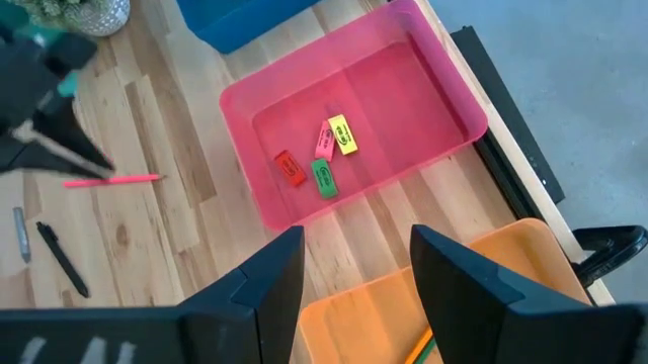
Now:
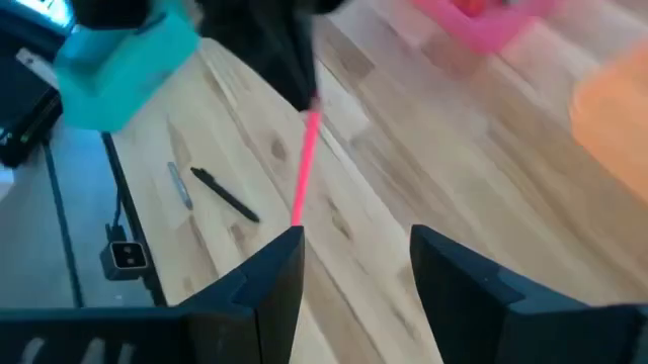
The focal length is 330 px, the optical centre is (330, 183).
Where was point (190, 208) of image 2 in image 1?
[27, 262]
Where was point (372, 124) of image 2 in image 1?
[199, 243]
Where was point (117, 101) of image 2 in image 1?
out of view
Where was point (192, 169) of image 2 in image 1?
[38, 223]
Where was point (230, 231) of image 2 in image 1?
[61, 295]
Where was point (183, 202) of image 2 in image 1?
[21, 254]
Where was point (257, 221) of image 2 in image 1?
[86, 295]
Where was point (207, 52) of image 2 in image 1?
[80, 105]
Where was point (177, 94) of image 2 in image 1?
hidden
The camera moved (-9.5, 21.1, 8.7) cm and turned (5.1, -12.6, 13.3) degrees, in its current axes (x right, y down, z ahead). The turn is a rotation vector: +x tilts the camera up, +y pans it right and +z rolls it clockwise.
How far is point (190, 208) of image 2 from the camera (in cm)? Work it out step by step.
Same point in image 1: (27, 262)
Lens distortion: small
Corrected for the turn = (27, 262) rotated by (-5.1, 12.6, -13.3) degrees = (157, 332)
Disparity in y = 332 - 208 = 124 px
Pixels from centre = 332 - 183 = 149 px
Depth = (focal length * move down - pixels from centre * move ahead) / disparity = (330 * 21.1 - 149 * 8.7) / 124 = (6963 - 1296.3) / 124 = 5666.7 / 124 = 45.7 cm
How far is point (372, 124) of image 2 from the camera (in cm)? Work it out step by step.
Same point in image 1: (199, 243)
Lens distortion: small
Corrected for the turn = (199, 243) rotated by (-5.1, 12.6, -13.3) degrees = (295, 289)
Disparity in y = 289 - 124 = 165 px
Pixels from centre = 289 - 183 = 106 px
Depth = (focal length * move down - pixels from centre * move ahead) / disparity = (330 * 21.1 - 106 * 8.7) / 165 = (6963 - 922.2) / 165 = 6040.8 / 165 = 36.6 cm
